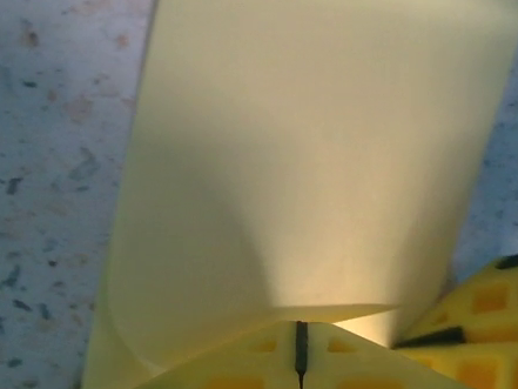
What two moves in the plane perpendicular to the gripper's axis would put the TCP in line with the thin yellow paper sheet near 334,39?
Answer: right by 0.006 metres and up by 0.056 metres
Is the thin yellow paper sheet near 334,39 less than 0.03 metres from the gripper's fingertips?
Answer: no
